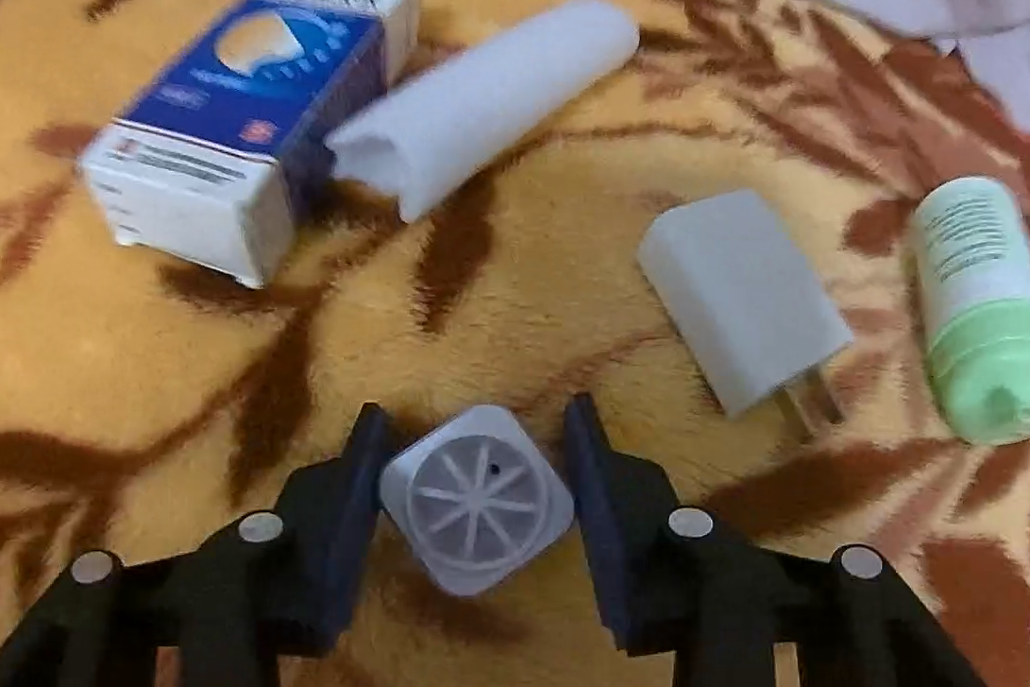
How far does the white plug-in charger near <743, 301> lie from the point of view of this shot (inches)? 5.1
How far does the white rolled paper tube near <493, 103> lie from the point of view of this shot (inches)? 6.0
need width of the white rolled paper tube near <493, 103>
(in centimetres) 3.0
